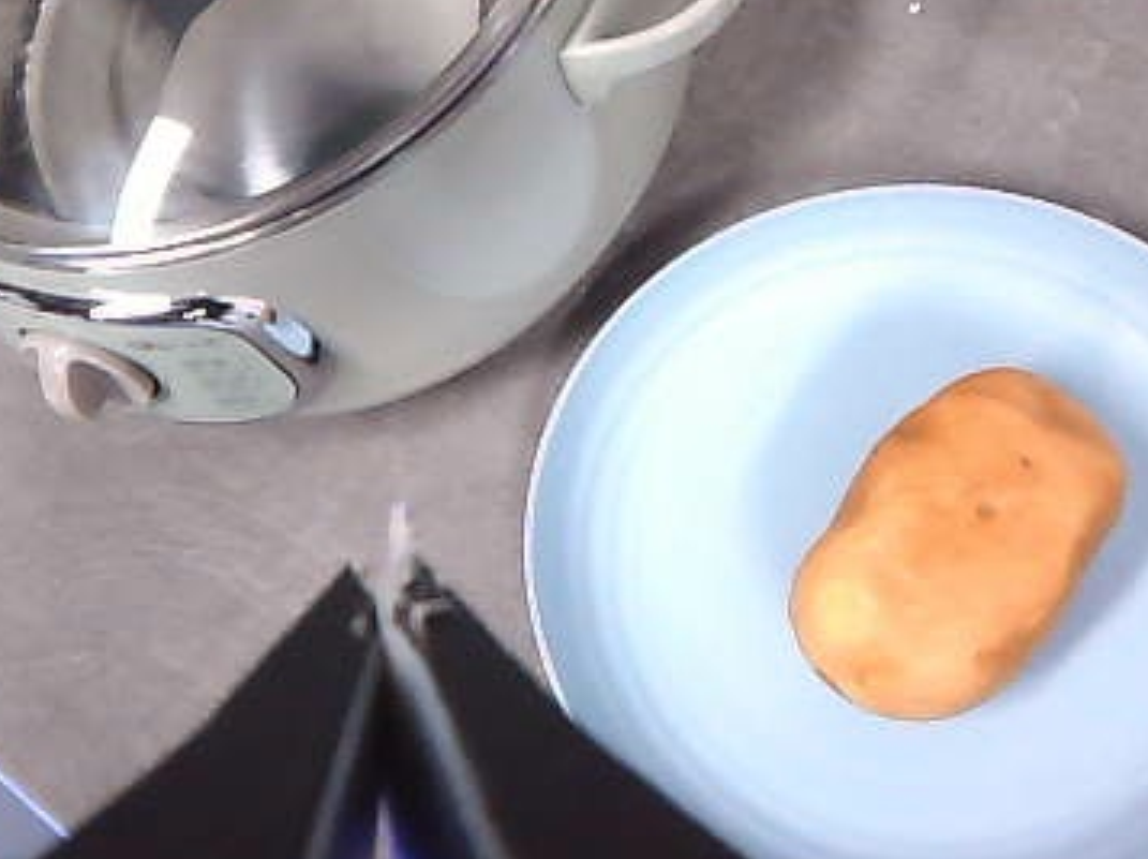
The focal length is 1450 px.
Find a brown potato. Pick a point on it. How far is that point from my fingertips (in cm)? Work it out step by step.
Where the fingertips would meet: at (388, 597), depth: about 13.4 cm
Brown potato: at (975, 516), depth: about 34.1 cm
Ahead = object depth - fingertip depth = 34.1 - 13.4 = 20.7 cm
Right of the fingertips: about 13.8 cm
Down from the fingertips: about 2.1 cm
Straight-line distance = sqrt(ahead^2 + right^2 + down^2) = sqrt(20.7^2 + 13.8^2 + 2.1^2) = 25.0 cm
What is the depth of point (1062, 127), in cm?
42.7
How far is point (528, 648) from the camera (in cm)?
41.9
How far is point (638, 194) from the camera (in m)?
0.42
